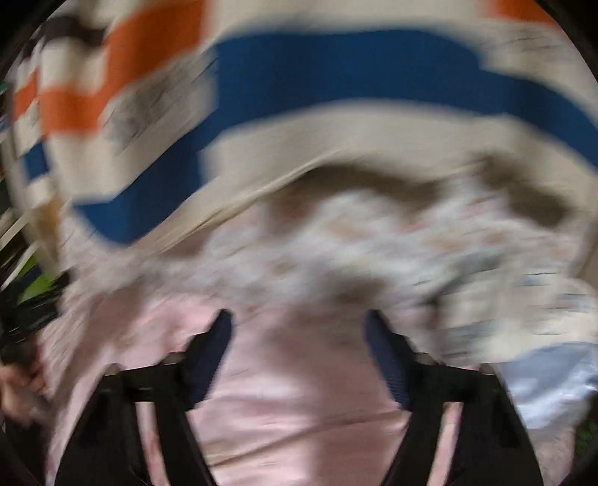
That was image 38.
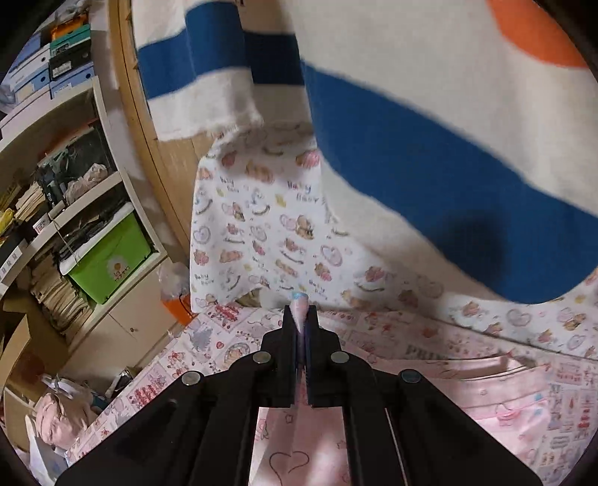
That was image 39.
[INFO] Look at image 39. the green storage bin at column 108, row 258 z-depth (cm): 70.7
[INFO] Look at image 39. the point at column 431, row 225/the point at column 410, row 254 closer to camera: point at column 431, row 225
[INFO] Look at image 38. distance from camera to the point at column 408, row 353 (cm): 7.9
